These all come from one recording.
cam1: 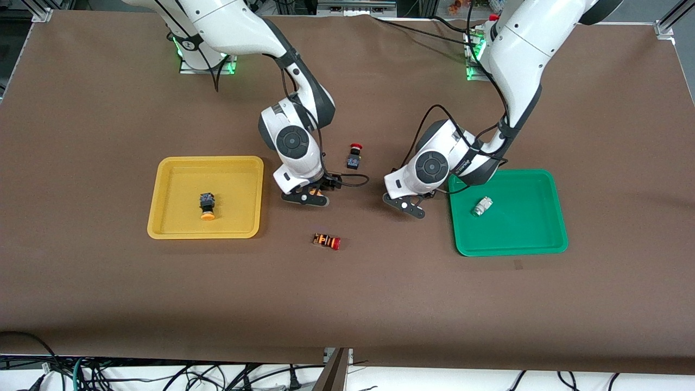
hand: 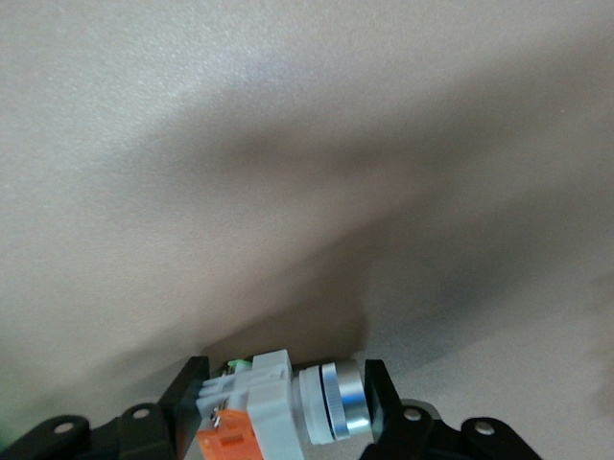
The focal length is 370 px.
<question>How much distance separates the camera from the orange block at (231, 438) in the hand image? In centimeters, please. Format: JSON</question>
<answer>{"value_cm": 13.1}</answer>
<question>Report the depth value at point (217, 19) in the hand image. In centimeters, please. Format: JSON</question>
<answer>{"value_cm": 11.6}</answer>
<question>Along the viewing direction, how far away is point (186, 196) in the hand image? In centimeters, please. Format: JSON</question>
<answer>{"value_cm": 13.3}</answer>
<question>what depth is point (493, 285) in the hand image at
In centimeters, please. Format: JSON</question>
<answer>{"value_cm": 16.0}</answer>
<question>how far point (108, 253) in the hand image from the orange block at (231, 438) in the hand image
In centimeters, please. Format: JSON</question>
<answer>{"value_cm": 8.1}</answer>
